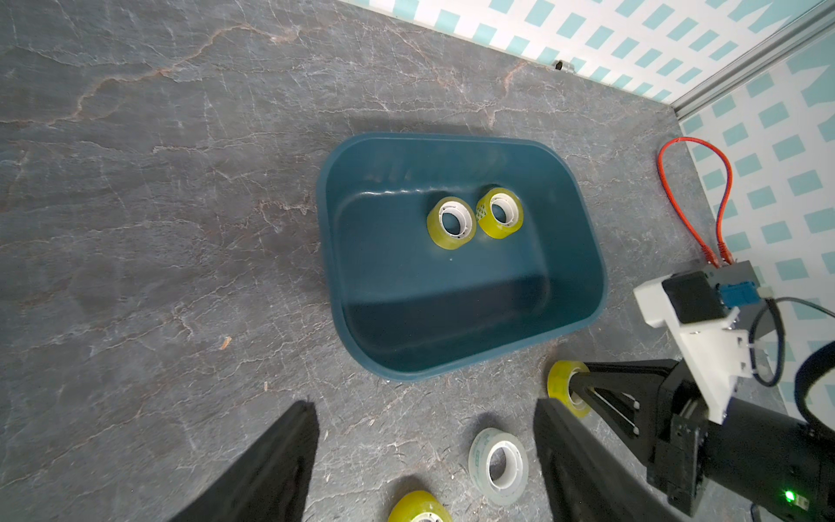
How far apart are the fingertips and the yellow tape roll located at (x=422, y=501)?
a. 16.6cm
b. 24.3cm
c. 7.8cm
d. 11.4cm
a
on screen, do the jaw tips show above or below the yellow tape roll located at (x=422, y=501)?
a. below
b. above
b
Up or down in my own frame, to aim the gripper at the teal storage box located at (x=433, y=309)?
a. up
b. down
b
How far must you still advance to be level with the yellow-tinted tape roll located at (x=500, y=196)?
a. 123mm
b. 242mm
b
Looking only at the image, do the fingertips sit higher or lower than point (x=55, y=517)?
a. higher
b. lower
a
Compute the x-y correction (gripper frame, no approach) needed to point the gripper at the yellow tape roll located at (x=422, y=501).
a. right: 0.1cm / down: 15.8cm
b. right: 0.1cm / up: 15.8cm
a
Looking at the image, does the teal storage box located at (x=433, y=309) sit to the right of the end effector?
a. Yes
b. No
a
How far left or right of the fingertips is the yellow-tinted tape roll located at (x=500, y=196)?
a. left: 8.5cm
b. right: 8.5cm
b
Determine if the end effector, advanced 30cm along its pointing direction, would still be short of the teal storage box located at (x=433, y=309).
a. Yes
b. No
b
